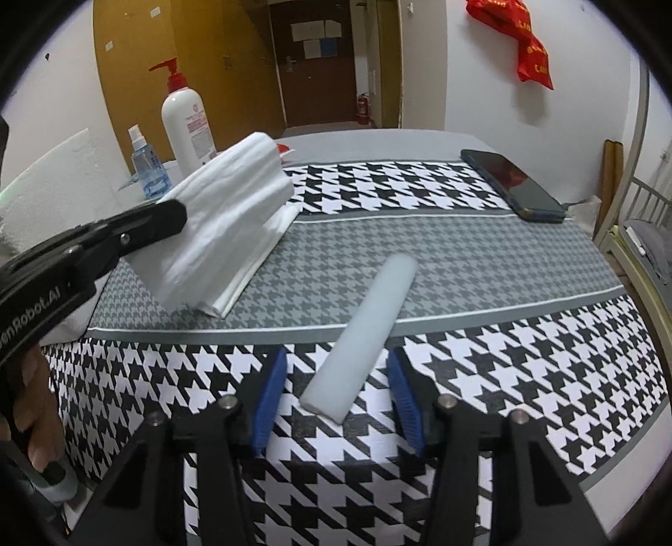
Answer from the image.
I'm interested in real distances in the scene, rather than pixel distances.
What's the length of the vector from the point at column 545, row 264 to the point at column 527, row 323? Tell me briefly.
~7.3 cm
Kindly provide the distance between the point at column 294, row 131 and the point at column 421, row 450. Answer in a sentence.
They're about 369.9 cm apart.
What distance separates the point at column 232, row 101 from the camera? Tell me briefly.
Roughly 143.6 cm from the viewpoint.
